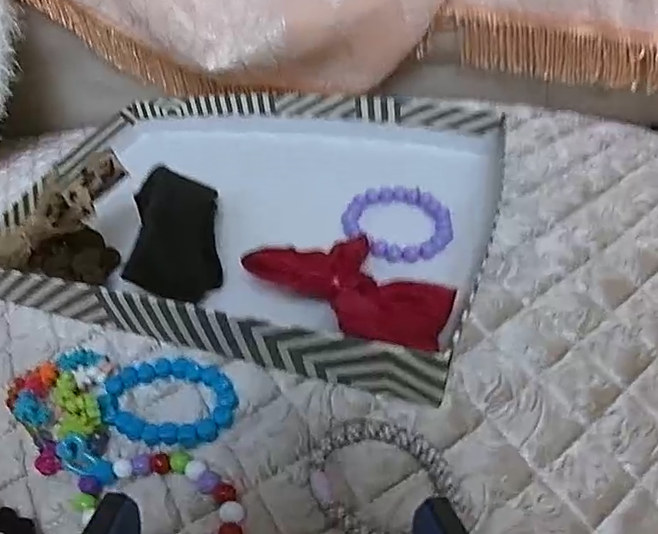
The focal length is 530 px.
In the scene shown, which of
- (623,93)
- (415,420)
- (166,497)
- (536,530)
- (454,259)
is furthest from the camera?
(623,93)

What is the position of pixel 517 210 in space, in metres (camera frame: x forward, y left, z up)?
(0.324, -0.121, 0.040)

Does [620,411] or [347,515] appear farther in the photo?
[620,411]

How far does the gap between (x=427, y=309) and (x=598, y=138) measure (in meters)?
0.27

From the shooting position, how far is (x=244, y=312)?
0.27m

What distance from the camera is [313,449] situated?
20.7cm

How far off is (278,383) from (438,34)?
0.33 meters

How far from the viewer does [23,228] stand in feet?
0.99

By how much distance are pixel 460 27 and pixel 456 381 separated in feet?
1.03

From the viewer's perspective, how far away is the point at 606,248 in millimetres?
287

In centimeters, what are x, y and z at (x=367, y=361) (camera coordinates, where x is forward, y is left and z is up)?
(21.1, -1.6, -3.8)

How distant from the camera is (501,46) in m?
0.40

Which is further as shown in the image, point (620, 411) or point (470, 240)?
point (470, 240)

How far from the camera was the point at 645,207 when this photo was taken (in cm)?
31.5

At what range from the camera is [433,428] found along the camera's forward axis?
21.2cm

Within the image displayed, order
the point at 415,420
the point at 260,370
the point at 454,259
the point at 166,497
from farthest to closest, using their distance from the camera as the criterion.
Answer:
the point at 454,259
the point at 260,370
the point at 415,420
the point at 166,497

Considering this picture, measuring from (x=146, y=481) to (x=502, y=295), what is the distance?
199mm

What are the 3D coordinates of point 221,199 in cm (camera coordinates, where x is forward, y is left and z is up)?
(36.1, 7.4, 4.9)

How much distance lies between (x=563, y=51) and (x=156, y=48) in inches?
14.68

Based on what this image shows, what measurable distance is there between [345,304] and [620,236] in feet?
0.63

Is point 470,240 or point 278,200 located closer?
point 470,240

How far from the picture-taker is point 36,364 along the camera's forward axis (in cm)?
26.8

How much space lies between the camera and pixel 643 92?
38.1 cm
